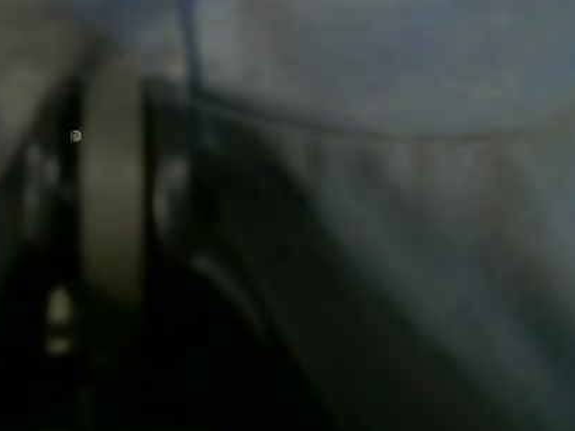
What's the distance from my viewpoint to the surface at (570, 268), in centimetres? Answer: around 12.7 cm
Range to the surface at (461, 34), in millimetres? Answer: around 129 mm
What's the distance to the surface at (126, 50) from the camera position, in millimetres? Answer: around 126 mm
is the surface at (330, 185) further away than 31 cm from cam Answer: no
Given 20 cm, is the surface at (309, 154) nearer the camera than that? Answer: yes
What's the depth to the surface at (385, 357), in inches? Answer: around 2.9 in
